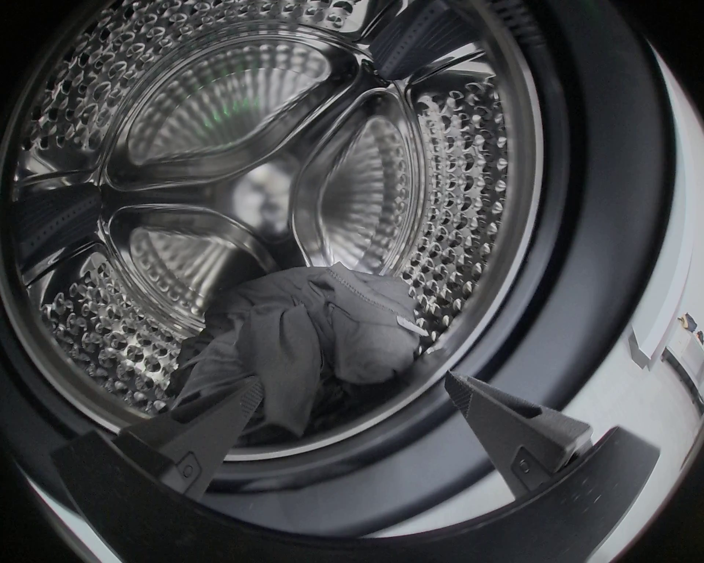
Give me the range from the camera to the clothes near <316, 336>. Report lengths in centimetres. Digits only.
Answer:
15
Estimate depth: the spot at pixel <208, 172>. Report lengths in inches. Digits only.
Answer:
7
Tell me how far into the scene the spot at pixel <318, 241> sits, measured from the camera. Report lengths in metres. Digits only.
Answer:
0.26
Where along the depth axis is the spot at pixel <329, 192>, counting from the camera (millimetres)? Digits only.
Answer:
248
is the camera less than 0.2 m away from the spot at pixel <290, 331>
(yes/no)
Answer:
Yes.
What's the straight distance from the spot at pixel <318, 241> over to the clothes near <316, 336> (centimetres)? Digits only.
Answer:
16
